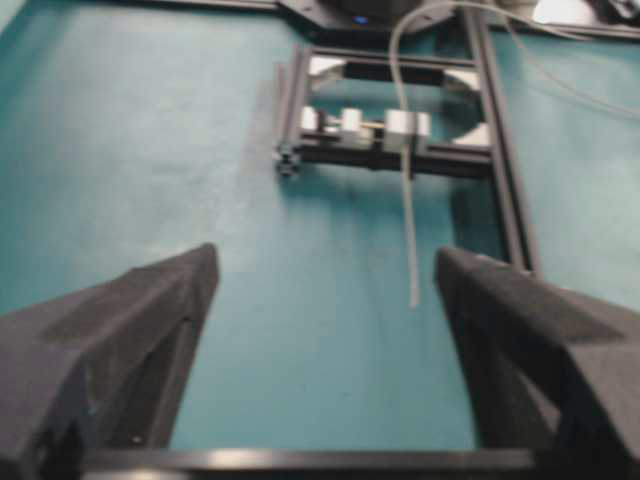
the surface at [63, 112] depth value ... 560 mm
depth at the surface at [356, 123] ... 490 mm
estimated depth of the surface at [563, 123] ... 585 mm
